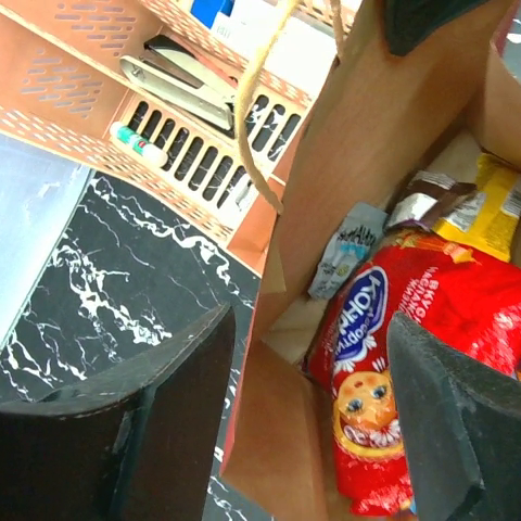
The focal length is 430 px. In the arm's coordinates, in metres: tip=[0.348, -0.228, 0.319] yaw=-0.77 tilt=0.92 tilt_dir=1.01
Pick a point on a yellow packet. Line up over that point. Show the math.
Yellow packet: pixel (484, 223)
Where the gripper would land: (378, 293)
Gap right in the image ≈ 0.083 m
Gap up in the image ≈ 0.057 m
Image right, in the arm's axes = (cos(yaw), sin(yaw)) = (cos(-0.77), sin(-0.77)) = (0.718, -0.696)
Image up, in the arm's axes = (-sin(yaw), cos(yaw)) = (0.696, 0.718)
Move = gap right × image right + gap up × image up = 0.083 × (0.718, -0.696) + 0.057 × (0.696, 0.718) = (0.099, -0.017) m
New position = tip + move = (0.348, -0.228) + (0.099, -0.017) = (0.447, -0.245) m
Distance to move = √(0.099² + (-0.017)²) = 0.100 m
Lined up before the move (within 0.02 m)? 0.100 ≥ 0.02, so no
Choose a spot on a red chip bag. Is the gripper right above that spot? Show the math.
Red chip bag: pixel (484, 306)
Where the gripper would land: (378, 293)
Gap right in the image ≈ 0.072 m
Gap up in the image ≈ -0.004 m
Image right, in the arm's axes = (cos(yaw), sin(yaw)) = (cos(-0.77), sin(-0.77)) = (0.718, -0.696)
Image up, in the arm's axes = (-sin(yaw), cos(yaw)) = (0.696, 0.718)
Move = gap right × image right + gap up × image up = 0.072 × (0.718, -0.696) + (-0.004) × (0.696, 0.718) = (0.049, -0.053) m
New position = tip + move = (0.348, -0.228) + (0.049, -0.053) = (0.397, -0.281) m
Distance to move = √(0.049² + (-0.053)²) = 0.072 m
Lined up (within 0.02 m)? 0.072 ≥ 0.02, so no
